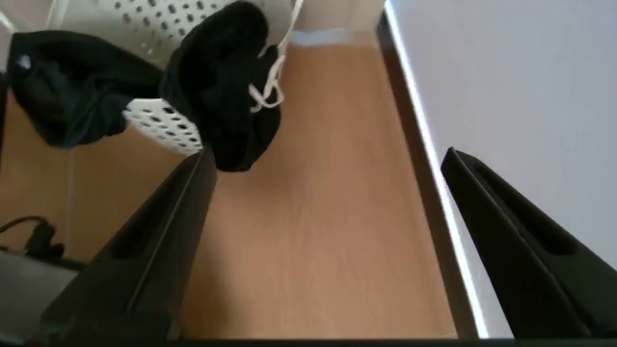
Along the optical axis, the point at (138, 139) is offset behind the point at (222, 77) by 35.2 cm.
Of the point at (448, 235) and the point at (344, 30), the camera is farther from the point at (344, 30).
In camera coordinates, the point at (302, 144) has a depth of 79.8 cm.
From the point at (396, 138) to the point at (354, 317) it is 44.9 cm.
